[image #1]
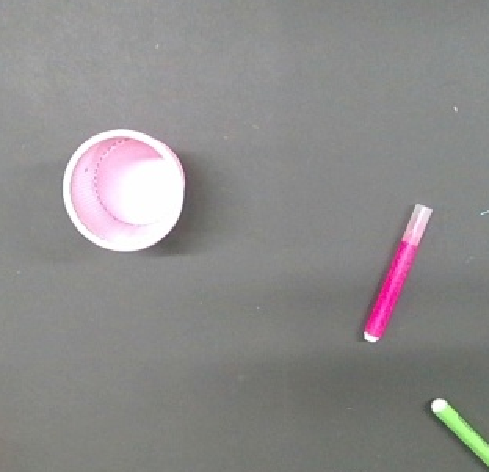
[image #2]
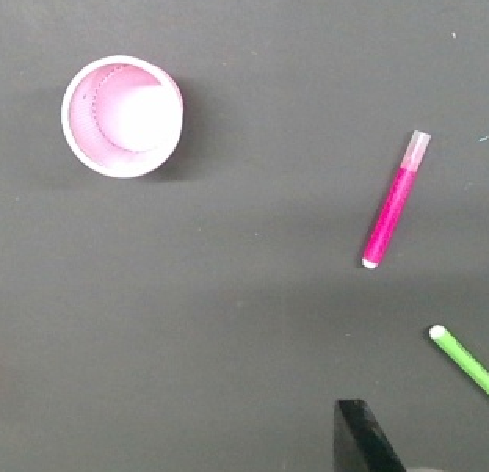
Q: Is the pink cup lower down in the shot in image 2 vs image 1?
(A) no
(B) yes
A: A
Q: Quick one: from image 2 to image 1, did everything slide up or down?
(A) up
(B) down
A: B
